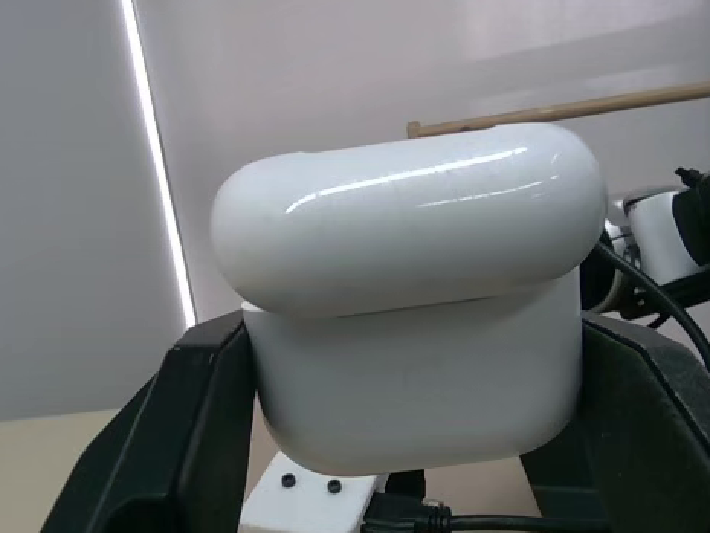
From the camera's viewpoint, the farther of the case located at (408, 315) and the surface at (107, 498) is the case located at (408, 315).
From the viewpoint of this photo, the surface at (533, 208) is 7.3 centimetres away.
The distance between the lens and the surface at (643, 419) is 7.4 centimetres.
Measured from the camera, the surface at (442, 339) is 8.7 centimetres away.
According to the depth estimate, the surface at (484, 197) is 7.4 centimetres from the camera.
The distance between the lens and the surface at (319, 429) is 9.1 centimetres.
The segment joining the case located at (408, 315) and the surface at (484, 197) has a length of 2.1 centimetres.
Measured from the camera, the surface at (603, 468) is 8.6 centimetres away.
